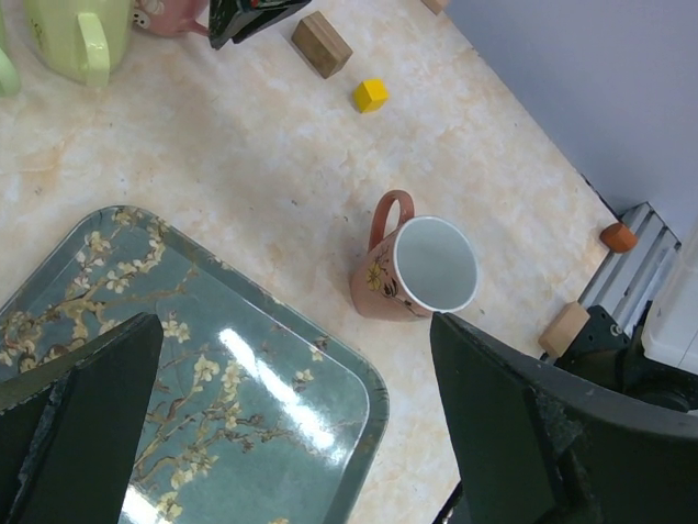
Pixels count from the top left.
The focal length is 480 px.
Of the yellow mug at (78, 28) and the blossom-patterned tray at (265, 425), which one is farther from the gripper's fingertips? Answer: The yellow mug
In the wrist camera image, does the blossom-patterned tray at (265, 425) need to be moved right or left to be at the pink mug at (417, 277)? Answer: Right
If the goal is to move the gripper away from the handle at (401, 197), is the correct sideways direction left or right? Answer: Left
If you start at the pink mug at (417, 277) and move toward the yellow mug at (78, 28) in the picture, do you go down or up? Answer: Up
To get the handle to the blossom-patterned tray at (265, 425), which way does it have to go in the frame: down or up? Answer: Down
